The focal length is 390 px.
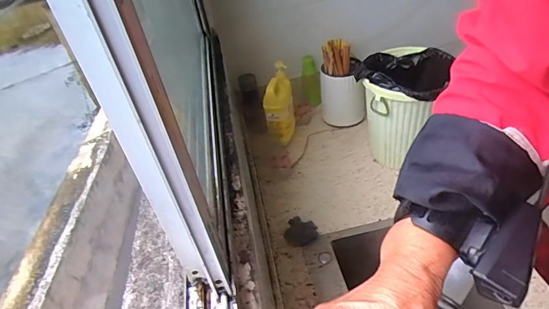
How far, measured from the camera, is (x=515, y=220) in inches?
10.83

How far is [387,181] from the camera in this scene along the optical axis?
46.66 inches

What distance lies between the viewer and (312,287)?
944 millimetres

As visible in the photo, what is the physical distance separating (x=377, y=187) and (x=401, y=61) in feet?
1.323

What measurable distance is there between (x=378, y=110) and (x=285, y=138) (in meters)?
0.398

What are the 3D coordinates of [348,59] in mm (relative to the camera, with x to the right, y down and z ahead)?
(258, -331, 1350)

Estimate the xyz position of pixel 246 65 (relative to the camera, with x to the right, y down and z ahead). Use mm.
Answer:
(-110, -343, 1503)

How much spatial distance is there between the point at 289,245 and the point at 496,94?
2.742 feet

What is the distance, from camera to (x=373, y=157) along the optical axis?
129.9 centimetres

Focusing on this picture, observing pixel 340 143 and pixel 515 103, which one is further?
pixel 340 143

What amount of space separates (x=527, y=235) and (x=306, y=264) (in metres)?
0.772

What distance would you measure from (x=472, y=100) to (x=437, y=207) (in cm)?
8.6

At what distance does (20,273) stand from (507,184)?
270.6 cm

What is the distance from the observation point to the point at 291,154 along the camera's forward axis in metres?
1.382

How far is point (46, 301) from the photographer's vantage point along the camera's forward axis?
2.148 m

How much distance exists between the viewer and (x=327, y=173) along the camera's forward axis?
4.185 feet

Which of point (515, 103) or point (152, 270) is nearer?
point (515, 103)

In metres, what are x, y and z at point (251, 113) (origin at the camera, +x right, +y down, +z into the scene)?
(-0.088, -0.160, 1.521)

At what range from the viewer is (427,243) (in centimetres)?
27.1

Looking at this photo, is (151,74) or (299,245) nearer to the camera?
(151,74)

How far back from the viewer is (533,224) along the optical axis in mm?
273

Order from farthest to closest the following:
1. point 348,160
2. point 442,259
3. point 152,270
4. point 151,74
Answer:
1. point 348,160
2. point 152,270
3. point 151,74
4. point 442,259

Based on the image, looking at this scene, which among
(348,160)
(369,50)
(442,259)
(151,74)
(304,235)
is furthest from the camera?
(369,50)
